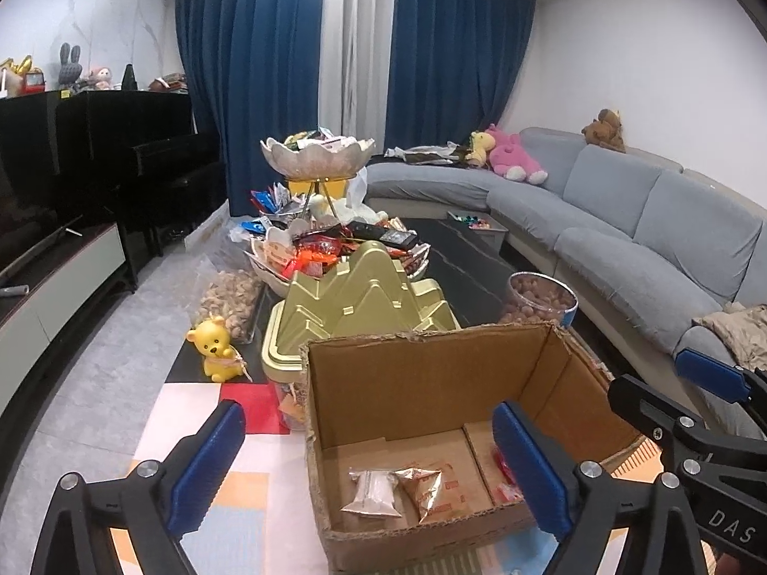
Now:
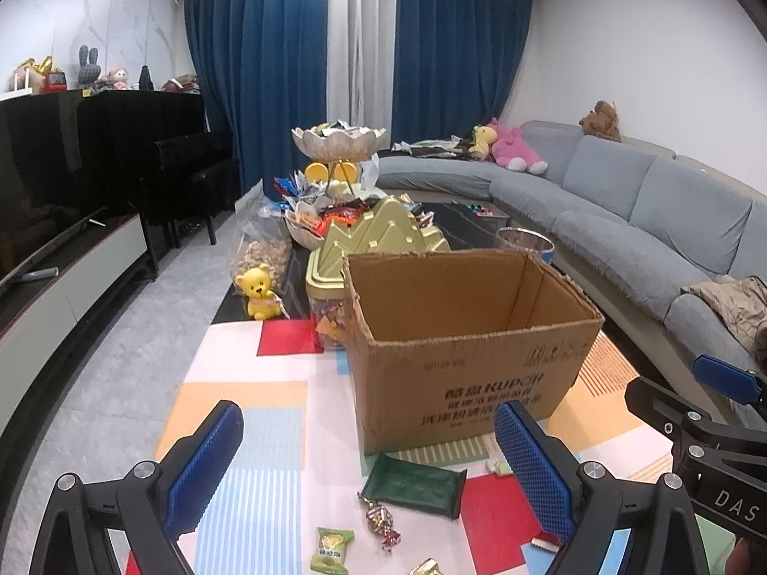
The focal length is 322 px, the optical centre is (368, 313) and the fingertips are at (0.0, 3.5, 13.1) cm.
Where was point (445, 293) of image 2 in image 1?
[442, 379]
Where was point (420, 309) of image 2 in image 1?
[408, 399]
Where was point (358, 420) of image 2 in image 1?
[323, 543]
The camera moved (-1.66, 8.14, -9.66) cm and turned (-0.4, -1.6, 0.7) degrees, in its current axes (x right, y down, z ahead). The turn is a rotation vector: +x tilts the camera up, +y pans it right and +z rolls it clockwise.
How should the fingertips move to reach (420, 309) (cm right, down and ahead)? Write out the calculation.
In image 1: (408, 399)
Lens distortion: small
Corrected for the turn = (408, 399) rotated by (0.4, 1.6, -0.7) degrees = (418, 396)
Disparity in y = 396 − 309 = 87 px
Pixels from centre = 396 − 313 = 83 px
Depth = (focal length × move down − pixels from centre × move ahead) ÷ disparity = (322 × 8.14 − 83 × (-9.66)) ÷ 87 = (2621.08 − (-801.78)) ÷ 87 = 3422.86 ÷ 87 = 39.3 cm
Right of the camera = (x − centre x) × depth ÷ focal length = (420 − 368) × 39.3 ÷ 322 = 6.3 cm
Down from the camera = (y − centre y) × depth ÷ focal length = (309 − 313) × 39.3 ÷ 322 = -0.5 cm
From the fingertips = (right, down, depth) − fingertips = (6.3, -0.5, 39.3) − (0.0, 3.5, 13.1) = (6.3, -4.0, 26.2) cm
Between the fingers? no
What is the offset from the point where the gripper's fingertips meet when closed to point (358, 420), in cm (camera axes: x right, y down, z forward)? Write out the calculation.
In image 1: (323, 543)
Lens distortion: too large to triangulate
Depth by eye ≈ 32.5 cm
Right of the camera ≈ -1.1 cm
Down from the camera ≈ 11.3 cm
From the fingertips = (right, down, depth) − fingertips = (-1.1, 11.3, 32.5) − (0.0, 3.5, 13.1) = (-1.1, 7.8, 19.4) cm
Between the fingers? no
